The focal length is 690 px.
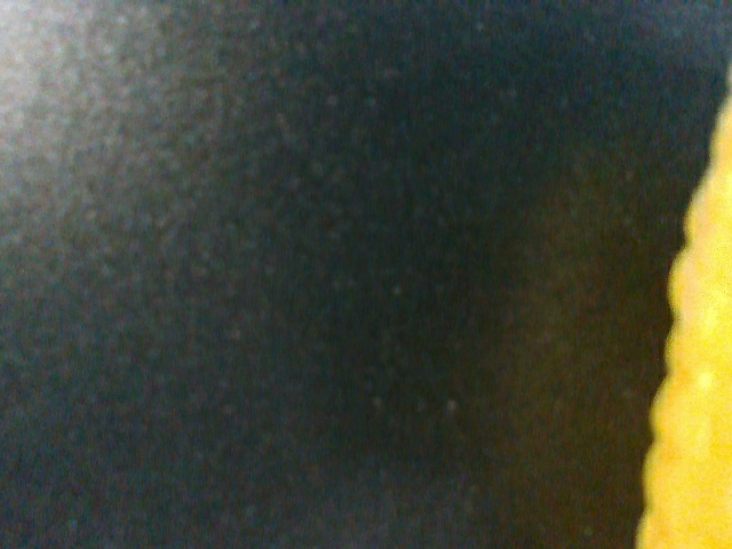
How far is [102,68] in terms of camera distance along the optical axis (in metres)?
0.062

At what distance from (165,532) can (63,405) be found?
0.047ft

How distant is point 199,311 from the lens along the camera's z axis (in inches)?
2.45

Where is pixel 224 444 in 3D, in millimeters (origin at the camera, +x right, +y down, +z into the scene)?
(-13, 15, 62)

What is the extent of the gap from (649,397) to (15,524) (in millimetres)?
57

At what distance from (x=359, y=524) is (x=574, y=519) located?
19 mm

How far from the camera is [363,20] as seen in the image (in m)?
0.062

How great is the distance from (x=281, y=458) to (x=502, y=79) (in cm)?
3.9

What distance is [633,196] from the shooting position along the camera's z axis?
0.062 meters

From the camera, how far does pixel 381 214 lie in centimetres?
6.2

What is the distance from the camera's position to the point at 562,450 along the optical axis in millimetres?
62

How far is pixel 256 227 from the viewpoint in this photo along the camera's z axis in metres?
0.062

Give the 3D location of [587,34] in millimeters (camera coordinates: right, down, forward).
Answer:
(19, -21, 62)

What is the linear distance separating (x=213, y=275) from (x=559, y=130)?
0.033 m

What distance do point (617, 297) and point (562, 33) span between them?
24 mm

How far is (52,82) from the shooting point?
0.204ft

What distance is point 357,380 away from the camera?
2.44 inches

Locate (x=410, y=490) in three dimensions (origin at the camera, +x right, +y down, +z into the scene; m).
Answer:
(0.004, 0.019, 0.062)
